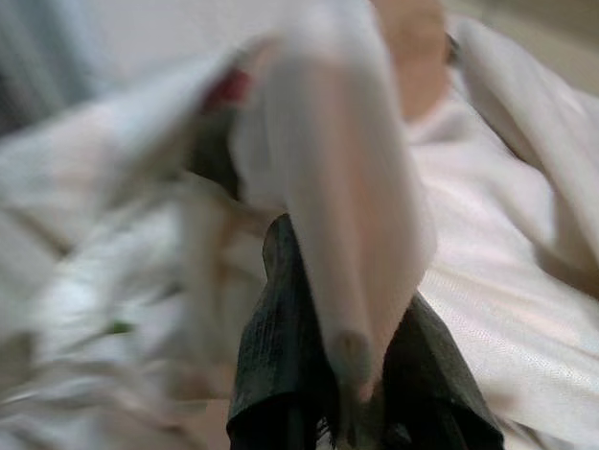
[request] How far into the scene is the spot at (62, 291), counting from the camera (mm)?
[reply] 143 millimeters, roughly.
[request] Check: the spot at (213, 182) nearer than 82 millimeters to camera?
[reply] Nope.
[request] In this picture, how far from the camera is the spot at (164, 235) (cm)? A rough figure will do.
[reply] It's roughly 14 centimeters from the lens.
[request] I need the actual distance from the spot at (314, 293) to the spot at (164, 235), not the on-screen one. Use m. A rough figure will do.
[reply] That's roughly 0.10 meters.
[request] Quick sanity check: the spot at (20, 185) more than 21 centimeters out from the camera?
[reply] Nope.
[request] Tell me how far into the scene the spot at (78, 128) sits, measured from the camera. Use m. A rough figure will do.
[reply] Maybe 0.13 meters.
